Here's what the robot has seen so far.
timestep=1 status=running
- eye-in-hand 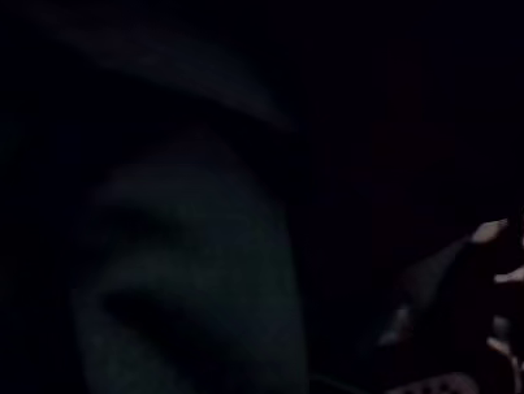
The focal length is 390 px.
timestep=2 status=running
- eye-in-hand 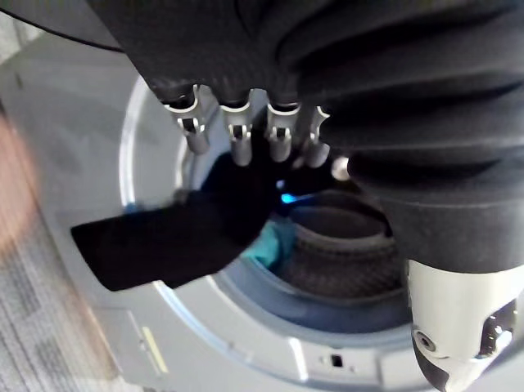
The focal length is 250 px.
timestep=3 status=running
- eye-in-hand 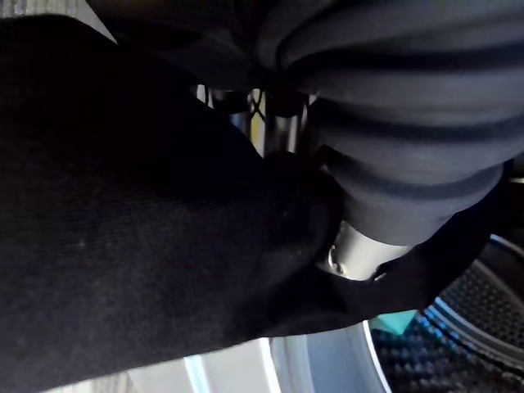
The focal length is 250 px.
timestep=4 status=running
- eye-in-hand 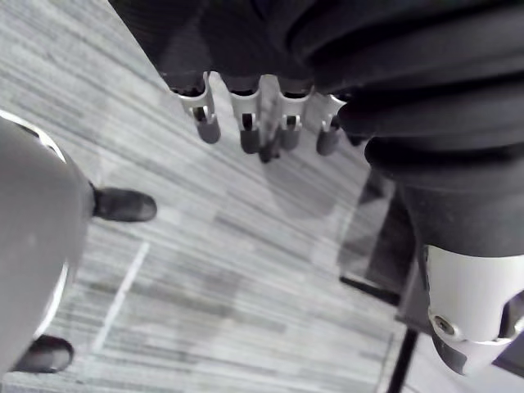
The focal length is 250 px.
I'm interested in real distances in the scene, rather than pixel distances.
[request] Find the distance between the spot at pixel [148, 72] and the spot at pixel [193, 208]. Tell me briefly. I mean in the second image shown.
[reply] Just about 8.4 inches.
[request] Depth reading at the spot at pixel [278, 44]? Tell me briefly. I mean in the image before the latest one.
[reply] Depth: 2.5 inches.
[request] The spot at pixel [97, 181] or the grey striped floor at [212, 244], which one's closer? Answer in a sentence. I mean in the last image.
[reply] That would be the spot at pixel [97, 181].
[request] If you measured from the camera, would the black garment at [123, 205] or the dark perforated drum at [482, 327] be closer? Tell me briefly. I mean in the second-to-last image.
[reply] The black garment, by the look of it.
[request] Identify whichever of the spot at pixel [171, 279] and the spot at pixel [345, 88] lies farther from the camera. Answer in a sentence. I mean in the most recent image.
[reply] That's the spot at pixel [171, 279].
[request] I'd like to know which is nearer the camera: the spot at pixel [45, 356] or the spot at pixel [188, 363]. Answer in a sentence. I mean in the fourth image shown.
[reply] The spot at pixel [45, 356] is closer to the camera.
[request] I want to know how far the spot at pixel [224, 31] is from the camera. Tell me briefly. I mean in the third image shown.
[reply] About 2.8 inches from the camera.
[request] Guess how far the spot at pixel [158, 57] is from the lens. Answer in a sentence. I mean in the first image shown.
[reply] It's 3.5 inches away.
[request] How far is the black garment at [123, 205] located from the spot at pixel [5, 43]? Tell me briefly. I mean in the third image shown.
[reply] roughly 1.9 inches
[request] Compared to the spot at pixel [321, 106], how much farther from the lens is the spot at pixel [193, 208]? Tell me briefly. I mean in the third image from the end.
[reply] Around 8.2 inches, I think.
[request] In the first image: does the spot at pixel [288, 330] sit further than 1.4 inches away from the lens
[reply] Yes
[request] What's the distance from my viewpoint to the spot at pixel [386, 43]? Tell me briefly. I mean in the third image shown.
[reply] Around 1.9 inches.
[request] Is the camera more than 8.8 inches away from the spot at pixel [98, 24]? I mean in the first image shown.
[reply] No
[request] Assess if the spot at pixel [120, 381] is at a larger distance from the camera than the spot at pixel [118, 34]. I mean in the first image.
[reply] No
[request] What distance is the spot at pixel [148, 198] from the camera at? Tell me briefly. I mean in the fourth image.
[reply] 22.2 inches from the camera.
